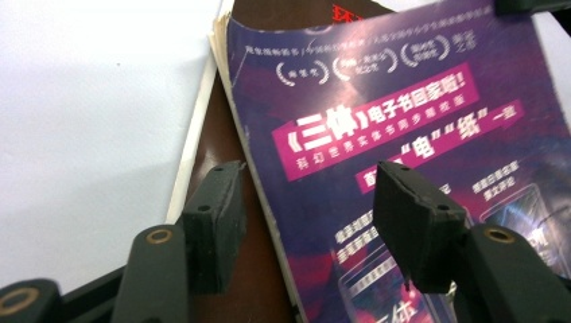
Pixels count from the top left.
Operator: Taking point column 42, row 86 as the closer one, how much farther is point column 513, row 89 in cm? Reply in plain English.
Robot: With point column 42, row 86 set to zero depth, point column 513, row 89 sits at 7 centimeters.
Operator: Distance from point column 42, row 86 to point column 228, row 30 in cm? Reply in plain English.
Robot: Between point column 228, row 30 and point column 42, row 86, the distance is 9 centimeters.
Operator: Tell me how far into the scene point column 284, row 96 sits, measured from the camera. Use cm. Reply in plain English.
Robot: The camera is separated from point column 284, row 96 by 15 centimeters.
Operator: What distance is point column 228, row 30 from the camera at in cm? Reply in plain English.
Robot: Looking through the camera, point column 228, row 30 is about 15 centimeters away.
